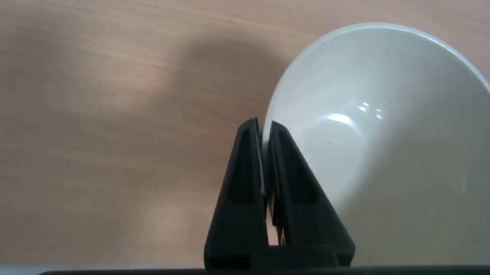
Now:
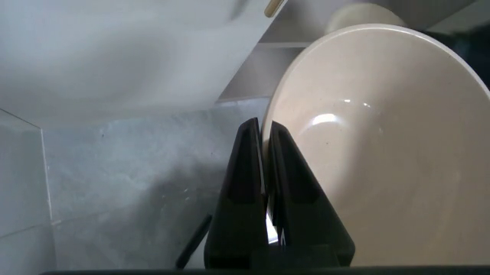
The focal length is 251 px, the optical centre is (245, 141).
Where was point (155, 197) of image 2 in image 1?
out of view
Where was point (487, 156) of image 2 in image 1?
out of view
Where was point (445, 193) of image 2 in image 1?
out of view
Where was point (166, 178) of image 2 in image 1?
out of view
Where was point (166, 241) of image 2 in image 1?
out of view
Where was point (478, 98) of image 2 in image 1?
out of view
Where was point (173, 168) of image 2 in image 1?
out of view
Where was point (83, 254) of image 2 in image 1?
out of view
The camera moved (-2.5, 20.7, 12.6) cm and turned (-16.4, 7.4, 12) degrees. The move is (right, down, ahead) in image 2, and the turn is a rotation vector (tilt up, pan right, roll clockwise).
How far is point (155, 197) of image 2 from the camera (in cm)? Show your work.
Same point in image 1: out of view, so can't triangulate
Depth: about 70.8 cm
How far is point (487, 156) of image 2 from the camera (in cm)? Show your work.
Same point in image 1: out of view, so can't triangulate
Depth: about 14.3 cm
